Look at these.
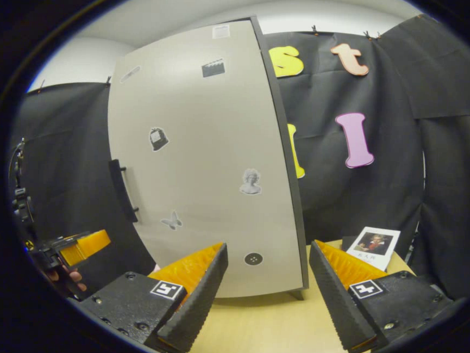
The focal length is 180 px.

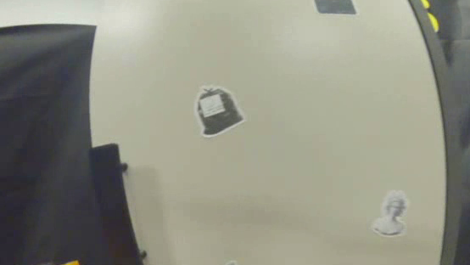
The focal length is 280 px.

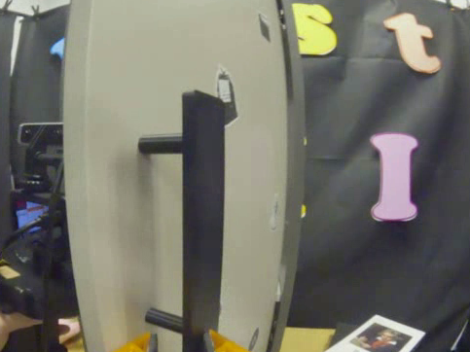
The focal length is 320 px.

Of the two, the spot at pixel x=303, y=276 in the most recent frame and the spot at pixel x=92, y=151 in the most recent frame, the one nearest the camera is the spot at pixel x=92, y=151 in the most recent frame.
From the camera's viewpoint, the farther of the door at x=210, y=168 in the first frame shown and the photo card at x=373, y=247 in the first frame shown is the photo card.
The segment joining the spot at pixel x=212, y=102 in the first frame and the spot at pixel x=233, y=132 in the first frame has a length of 76 mm.
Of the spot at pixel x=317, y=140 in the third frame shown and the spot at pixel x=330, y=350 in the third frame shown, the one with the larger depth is the spot at pixel x=317, y=140 in the third frame shown.
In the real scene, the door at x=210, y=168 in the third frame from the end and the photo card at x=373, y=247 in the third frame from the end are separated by 552 mm, point to point.
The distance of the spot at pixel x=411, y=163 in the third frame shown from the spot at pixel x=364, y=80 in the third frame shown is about 332 mm.
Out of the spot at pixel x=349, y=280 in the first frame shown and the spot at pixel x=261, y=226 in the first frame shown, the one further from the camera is the spot at pixel x=261, y=226 in the first frame shown.
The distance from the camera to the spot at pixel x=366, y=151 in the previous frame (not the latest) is 248 mm.
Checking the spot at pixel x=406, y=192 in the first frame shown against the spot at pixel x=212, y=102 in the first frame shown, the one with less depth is the spot at pixel x=212, y=102 in the first frame shown.
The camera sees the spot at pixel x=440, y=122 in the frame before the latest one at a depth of 236 mm.
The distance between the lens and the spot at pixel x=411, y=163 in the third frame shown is 870 mm.
